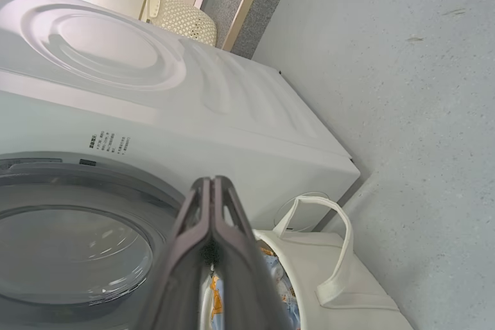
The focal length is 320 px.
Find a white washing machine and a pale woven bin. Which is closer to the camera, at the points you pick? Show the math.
White washing machine: at (22, 120), depth: about 37.0 cm
Pale woven bin: at (176, 15), depth: about 101.0 cm
Compare the depths: 37.0 < 101.0
Closer: white washing machine
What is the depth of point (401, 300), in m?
0.47
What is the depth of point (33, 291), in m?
0.60
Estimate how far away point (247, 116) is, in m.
0.54
